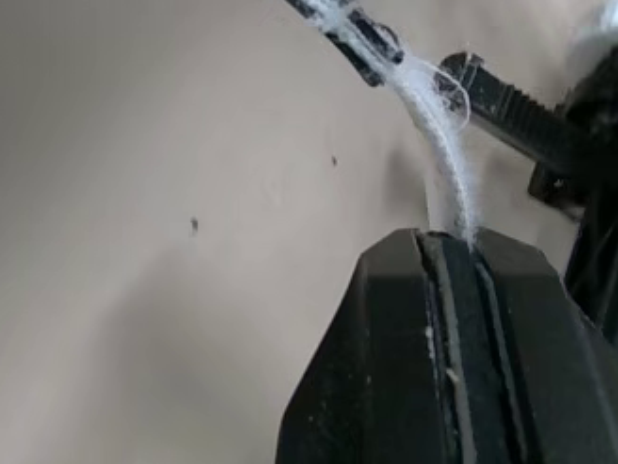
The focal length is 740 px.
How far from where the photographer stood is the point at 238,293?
0.550 feet

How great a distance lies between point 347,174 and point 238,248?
0.04 meters

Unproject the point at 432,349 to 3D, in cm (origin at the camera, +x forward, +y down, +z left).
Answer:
(6.6, 1.1, -1.1)

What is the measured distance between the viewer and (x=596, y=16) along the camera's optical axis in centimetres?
16.4

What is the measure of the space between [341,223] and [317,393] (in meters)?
0.12

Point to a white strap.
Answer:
(430, 121)

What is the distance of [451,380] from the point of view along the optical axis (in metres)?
0.07

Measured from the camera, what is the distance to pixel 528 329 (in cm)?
6.7

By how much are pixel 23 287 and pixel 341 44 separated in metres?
0.08

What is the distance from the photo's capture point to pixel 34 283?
0.14 meters

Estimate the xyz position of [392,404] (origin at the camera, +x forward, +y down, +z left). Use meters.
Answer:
(0.062, 0.014, -0.007)

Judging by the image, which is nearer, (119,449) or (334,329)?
(334,329)

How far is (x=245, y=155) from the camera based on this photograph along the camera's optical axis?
175 mm

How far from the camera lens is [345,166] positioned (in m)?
0.19

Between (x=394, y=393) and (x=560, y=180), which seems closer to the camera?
(x=394, y=393)

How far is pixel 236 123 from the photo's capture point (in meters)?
0.18

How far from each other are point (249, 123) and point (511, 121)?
0.06 meters

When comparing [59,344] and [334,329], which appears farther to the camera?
[59,344]
